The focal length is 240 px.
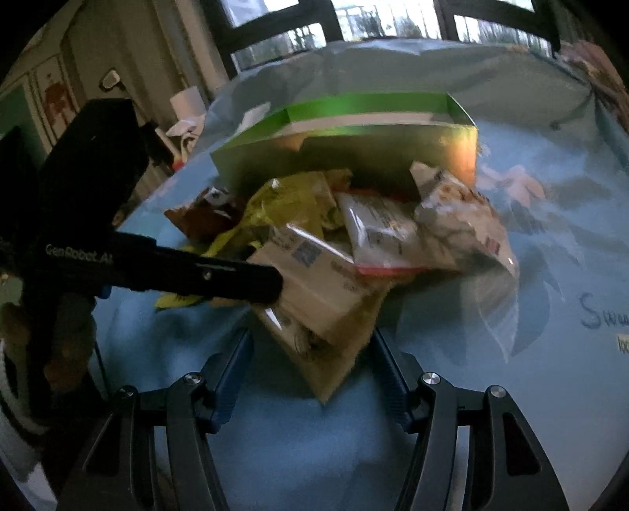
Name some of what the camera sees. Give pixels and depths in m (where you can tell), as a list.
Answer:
- blue tablecloth (314, 440): 0.090 m
- windows (354, 23)

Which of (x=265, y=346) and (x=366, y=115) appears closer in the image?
(x=265, y=346)

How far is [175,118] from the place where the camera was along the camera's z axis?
1.105 metres

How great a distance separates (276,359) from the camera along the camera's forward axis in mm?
125

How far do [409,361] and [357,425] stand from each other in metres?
0.038

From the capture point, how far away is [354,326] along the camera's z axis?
0.363 feet

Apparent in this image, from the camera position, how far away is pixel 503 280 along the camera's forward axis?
114mm

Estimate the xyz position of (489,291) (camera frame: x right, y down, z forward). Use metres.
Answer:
(0.104, 0.013, 0.115)

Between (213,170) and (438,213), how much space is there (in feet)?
1.345

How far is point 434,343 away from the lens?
10.8 centimetres

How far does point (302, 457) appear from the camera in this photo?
8.5 cm

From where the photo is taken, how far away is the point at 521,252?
12.4 cm

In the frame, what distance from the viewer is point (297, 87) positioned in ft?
1.682

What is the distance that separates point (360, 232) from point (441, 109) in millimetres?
290

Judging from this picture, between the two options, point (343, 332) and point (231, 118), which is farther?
point (231, 118)

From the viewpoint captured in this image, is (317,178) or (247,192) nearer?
(317,178)

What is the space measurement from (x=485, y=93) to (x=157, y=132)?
1.505 m

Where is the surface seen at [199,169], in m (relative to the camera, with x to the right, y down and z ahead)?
(-0.241, -0.210, 0.444)
